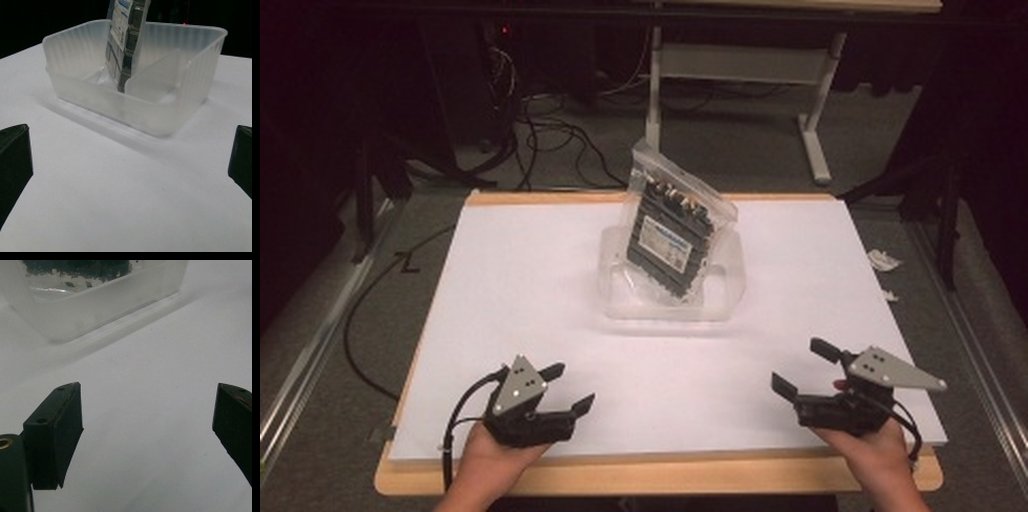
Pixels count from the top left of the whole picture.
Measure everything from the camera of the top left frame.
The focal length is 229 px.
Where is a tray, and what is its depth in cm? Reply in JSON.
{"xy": [196, 67], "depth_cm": 24.1}
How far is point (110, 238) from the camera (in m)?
0.183
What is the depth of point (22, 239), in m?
0.190
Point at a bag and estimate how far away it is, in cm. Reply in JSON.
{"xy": [126, 31], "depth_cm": 26.9}
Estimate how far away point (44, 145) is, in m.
0.285
